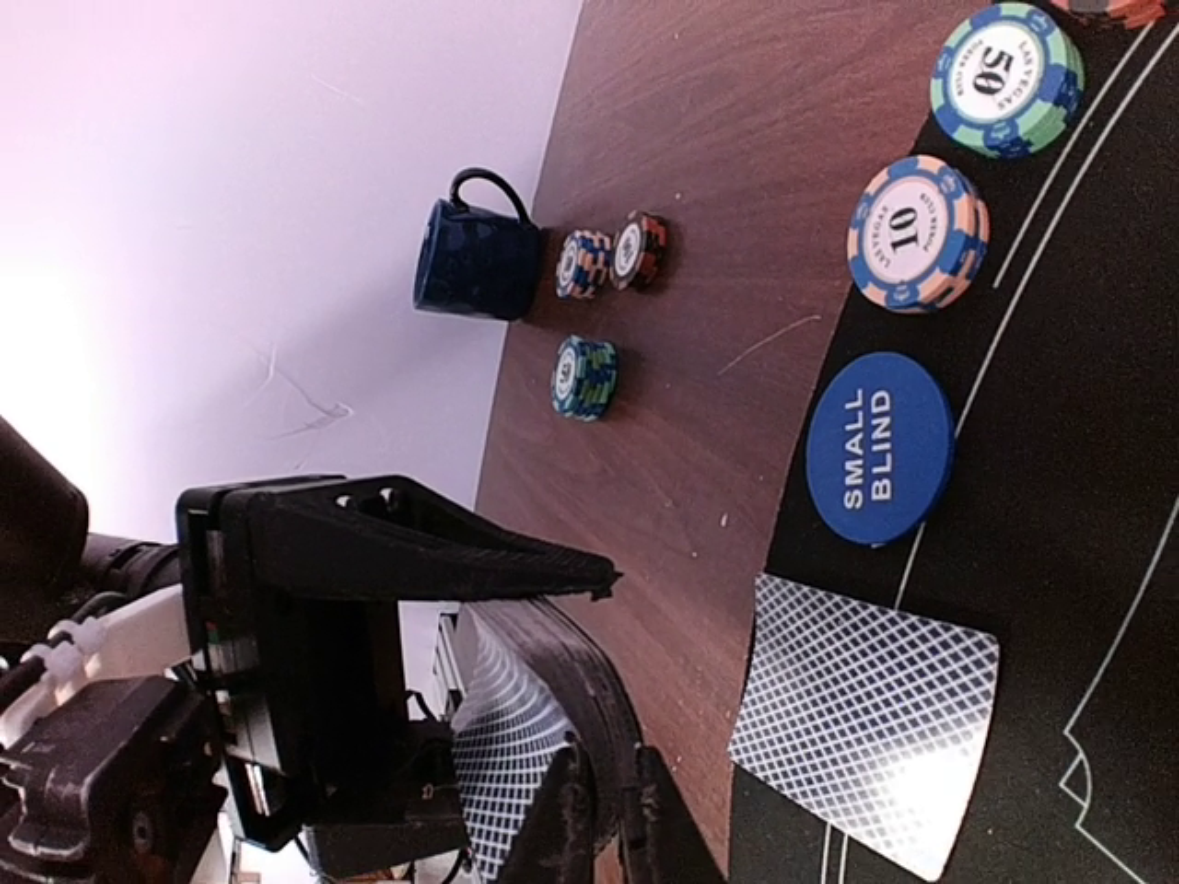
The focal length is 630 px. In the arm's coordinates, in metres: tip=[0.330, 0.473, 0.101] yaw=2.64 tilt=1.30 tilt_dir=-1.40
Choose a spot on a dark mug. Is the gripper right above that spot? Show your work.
Dark mug: at (481, 256)
Where the gripper would land: (919, 728)
Gap right in the picture ≈ -0.250 m
Gap up in the picture ≈ 0.320 m
Picture right, in the arm's axes = (cos(yaw), sin(yaw)) = (cos(2.64), sin(2.64)) = (-0.877, 0.481)
Picture up, in the arm's axes = (-sin(yaw), cos(yaw)) = (-0.481, -0.877)
Move = gap right × picture right + gap up × picture up = -0.250 × (-0.877, 0.481) + 0.320 × (-0.481, -0.877) = (0.065, -0.401) m
New position = tip + move = (0.330, 0.473) + (0.065, -0.401) = (0.395, 0.072) m
Distance to move = √(0.065² + (-0.401)²) = 0.406 m
Lined up (within 0.02 m)? 0.406 ≥ 0.02, so no
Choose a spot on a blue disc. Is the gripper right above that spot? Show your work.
Blue disc: at (881, 424)
Where the gripper would land: (919, 728)
Gap right in the picture ≈ 0.006 m (measured parallel to the ground, though from here the point appears left of the landing spot)
Gap up in the picture ≈ 0.074 m
Picture right, in the arm's axes = (cos(yaw), sin(yaw)) = (cos(2.64), sin(2.64)) = (-0.877, 0.481)
Picture up, in the arm's axes = (-sin(yaw), cos(yaw)) = (-0.481, -0.877)
Move = gap right × picture right + gap up × picture up = 0.006 × (-0.877, 0.481) + 0.074 × (-0.481, -0.877) = (-0.041, -0.062) m
New position = tip + move = (0.330, 0.473) + (-0.041, -0.062) = (0.289, 0.411) m
Distance to move = √((-0.041)² + (-0.062)²) = 0.074 m
Lined up (within 0.02 m)? 0.074 ≥ 0.02, so no
